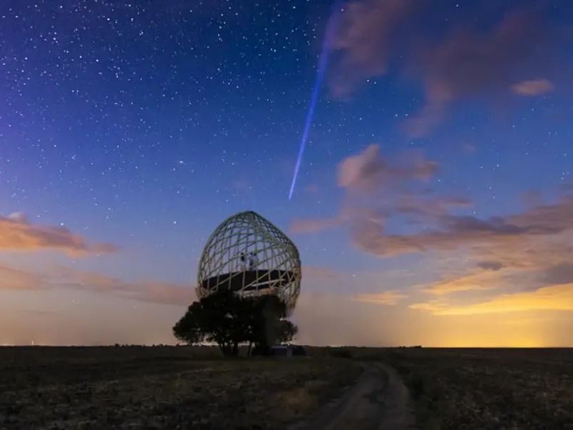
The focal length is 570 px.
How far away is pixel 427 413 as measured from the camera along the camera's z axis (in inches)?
832

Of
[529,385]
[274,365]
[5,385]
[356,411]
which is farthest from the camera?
[274,365]

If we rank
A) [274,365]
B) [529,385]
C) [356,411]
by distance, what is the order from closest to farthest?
1. [356,411]
2. [529,385]
3. [274,365]

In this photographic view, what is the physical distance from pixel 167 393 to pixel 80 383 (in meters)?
8.00

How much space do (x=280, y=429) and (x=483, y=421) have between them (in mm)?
7329

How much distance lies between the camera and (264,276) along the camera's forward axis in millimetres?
76827

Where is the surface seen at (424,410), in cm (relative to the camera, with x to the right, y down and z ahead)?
(533, 758, 2214)

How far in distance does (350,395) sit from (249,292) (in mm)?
50396

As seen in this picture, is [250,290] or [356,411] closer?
[356,411]

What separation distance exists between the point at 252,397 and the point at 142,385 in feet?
28.2

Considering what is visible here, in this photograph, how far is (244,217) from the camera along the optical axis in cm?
7679

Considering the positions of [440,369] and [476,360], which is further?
[476,360]

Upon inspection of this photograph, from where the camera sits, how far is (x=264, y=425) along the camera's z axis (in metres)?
18.3

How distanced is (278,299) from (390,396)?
50677mm

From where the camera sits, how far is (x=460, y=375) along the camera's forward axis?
44.0 m

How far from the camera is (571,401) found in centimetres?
2741

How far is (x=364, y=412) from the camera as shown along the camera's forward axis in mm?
21534

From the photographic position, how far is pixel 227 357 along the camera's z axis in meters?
70.1

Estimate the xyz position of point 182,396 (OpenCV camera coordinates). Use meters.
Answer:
(-4.78, 8.31, 25.98)

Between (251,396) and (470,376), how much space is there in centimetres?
2295

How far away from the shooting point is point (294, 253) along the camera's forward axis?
79.5 metres

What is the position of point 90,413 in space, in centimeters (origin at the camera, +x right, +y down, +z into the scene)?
(-716, 724, 2064)
